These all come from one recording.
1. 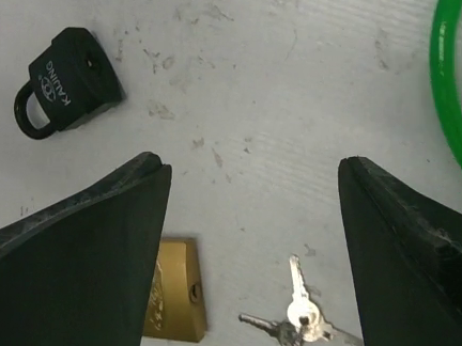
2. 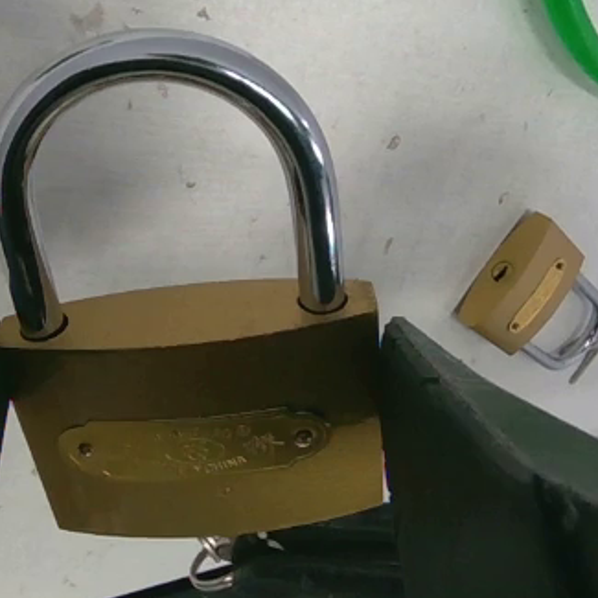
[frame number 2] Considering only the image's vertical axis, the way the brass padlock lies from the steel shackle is down.
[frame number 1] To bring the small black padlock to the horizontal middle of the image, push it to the right.
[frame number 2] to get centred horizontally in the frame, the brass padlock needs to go right.
